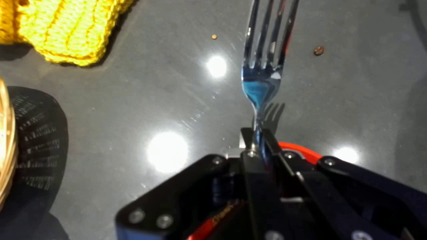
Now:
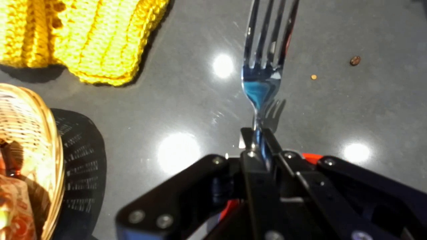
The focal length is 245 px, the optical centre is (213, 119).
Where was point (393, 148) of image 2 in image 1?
[350, 136]
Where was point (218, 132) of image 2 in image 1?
[181, 115]
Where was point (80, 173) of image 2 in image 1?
[41, 151]
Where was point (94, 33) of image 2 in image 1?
[62, 13]
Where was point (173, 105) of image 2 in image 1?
[139, 88]
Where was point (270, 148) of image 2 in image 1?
on the gripper
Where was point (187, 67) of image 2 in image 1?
[155, 51]
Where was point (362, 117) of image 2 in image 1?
[322, 106]
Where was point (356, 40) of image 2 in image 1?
[320, 32]
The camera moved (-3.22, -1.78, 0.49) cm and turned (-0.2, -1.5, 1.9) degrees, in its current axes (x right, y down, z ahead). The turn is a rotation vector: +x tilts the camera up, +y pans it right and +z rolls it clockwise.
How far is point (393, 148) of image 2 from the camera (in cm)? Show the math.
Same point in image 1: (350, 136)
Lens distortion: small
Corrected for the turn = (350, 136) rotated by (0.2, 1.5, -1.9) degrees = (359, 131)
Disparity in x = 359 - 393 = -34 px
Pixels from centre = 359 - 213 = 146 px
Depth = (focal length × move right - pixels from centre × move ahead) / disparity = (245 × (-3.22) - 146 × 0.49) / (-34) = (-788.9 - 71.54) / (-34) = -860.44 / (-34) = 25.3 cm
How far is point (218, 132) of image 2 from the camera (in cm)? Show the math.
Same point in image 1: (181, 115)
Lens distortion: small
Corrected for the turn = (181, 115) rotated by (0.2, 1.5, -1.9) degrees = (187, 115)
Disparity in x = 187 - 218 = -31 px
Pixels from centre = 187 - 213 = -26 px
Depth = (focal length × move right - pixels from centre × move ahead) / disparity = (245 × (-3.22) - (-26) × 0.49) / (-31) = (-788.9 - (-12.74)) / (-31) = -776.16 / (-31) = 25.0 cm
